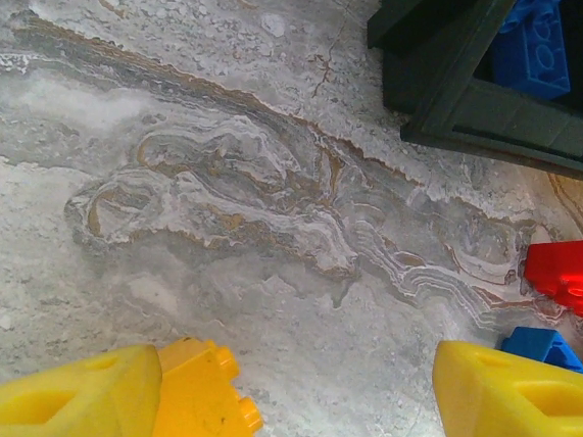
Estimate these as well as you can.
Estimate, in the real 3D scene, the distance from the spot at <457, 29> to the spot at <247, 156>.
approximately 0.086 m

Distance, the spot at <559, 266> to the spot at <347, 180>?
approximately 0.115 m

From the spot at <97, 338>, how far is the spot at <524, 370>?
approximately 0.112 m

What's the z-distance of the spot at <457, 29> from the camera?
approximately 0.137 m

